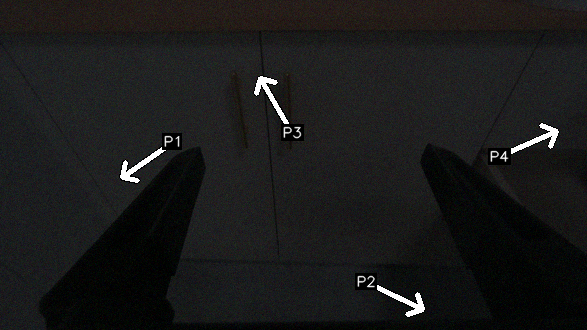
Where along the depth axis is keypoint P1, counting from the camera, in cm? 62.1 cm
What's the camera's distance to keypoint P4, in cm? 52.5 cm
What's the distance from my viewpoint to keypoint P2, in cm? 83.9 cm
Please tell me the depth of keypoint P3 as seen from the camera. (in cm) 46.1 cm
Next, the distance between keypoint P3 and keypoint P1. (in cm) 37.8 cm
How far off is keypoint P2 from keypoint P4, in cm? 56.9 cm
